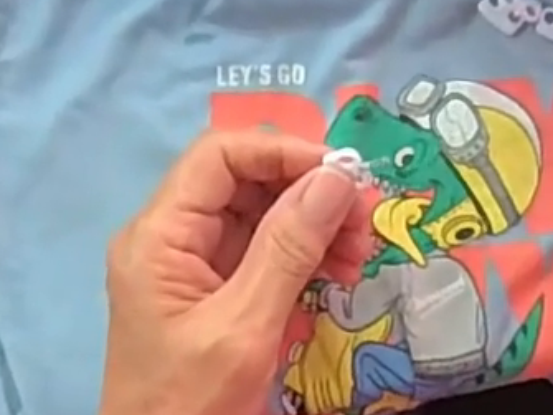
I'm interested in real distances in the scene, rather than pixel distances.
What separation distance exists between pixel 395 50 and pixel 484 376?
0.130 metres

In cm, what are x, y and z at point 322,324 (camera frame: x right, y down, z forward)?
(1.7, 4.4, 35.7)

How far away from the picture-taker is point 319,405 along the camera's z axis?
1.177ft

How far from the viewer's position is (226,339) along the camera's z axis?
11.36 inches

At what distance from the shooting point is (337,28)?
0.373 meters

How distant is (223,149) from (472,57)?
124 mm

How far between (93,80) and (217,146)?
9.9 centimetres

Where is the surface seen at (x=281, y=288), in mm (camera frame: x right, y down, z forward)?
(2, 25, 297)

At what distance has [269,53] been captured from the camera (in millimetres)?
377

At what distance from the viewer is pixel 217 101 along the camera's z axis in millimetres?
373

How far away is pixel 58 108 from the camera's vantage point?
382 mm

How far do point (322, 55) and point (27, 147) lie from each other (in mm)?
122

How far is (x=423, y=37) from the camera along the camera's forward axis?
0.370 m

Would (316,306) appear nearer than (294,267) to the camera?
No

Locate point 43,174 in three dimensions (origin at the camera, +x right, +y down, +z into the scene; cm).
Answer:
(-9.0, -1.3, 37.4)

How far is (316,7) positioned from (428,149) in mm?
72

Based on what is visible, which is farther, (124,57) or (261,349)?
(124,57)

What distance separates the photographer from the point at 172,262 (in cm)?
29.7

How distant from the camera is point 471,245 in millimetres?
360

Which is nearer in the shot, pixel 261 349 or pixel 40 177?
pixel 261 349

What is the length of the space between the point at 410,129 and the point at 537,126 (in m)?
0.050
